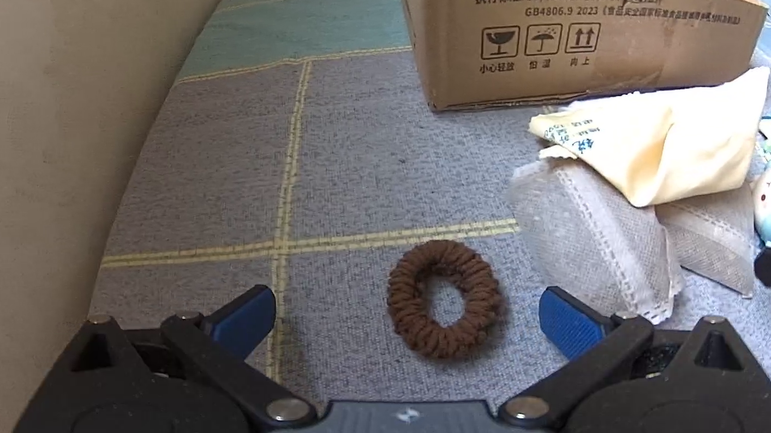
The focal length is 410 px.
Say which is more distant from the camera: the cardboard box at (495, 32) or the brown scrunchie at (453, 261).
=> the cardboard box
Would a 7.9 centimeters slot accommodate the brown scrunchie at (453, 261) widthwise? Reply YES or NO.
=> YES
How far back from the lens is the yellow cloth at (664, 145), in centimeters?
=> 13.8 centimeters
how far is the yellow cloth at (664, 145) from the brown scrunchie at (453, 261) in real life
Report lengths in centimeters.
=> 9.8 centimeters
